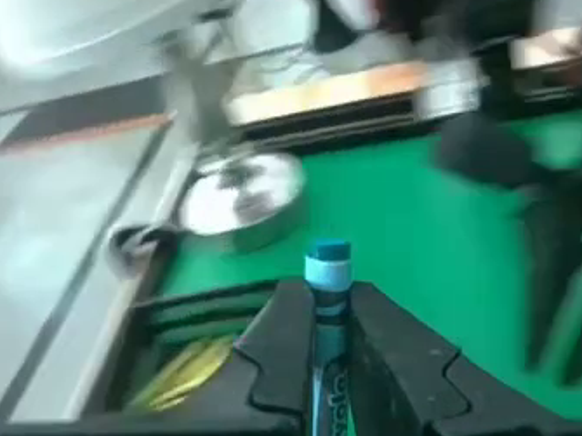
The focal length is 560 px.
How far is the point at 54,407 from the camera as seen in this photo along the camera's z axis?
1641 millimetres

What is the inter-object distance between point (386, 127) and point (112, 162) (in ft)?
7.263

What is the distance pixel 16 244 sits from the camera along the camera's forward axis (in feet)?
7.835

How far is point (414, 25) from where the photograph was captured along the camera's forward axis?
2.987 ft

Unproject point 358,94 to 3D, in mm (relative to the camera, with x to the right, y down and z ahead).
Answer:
(87, -161, 731)

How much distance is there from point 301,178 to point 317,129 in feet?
0.264

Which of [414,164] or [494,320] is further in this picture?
[414,164]

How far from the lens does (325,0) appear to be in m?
2.677

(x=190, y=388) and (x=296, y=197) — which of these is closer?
(x=190, y=388)

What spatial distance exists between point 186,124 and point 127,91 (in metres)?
2.864

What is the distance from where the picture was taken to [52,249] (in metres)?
2.267

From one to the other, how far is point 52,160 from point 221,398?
306.0 cm

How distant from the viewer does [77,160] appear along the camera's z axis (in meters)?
2.770

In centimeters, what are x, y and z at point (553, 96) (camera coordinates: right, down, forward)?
(27.4, -12.8, 59.0)

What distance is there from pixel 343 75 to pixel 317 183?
22.7cm

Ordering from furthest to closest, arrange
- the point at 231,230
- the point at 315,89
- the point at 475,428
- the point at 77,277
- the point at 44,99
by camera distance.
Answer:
the point at 44,99
the point at 77,277
the point at 315,89
the point at 231,230
the point at 475,428

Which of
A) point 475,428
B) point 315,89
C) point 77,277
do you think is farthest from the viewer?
point 77,277

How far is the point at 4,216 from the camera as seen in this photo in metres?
2.599

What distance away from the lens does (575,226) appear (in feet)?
0.827

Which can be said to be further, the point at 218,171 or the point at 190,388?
the point at 218,171

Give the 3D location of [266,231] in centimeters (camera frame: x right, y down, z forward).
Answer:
(-2.5, 1.4, 57.6)

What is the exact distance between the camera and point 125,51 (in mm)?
373

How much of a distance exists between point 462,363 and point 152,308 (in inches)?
17.51
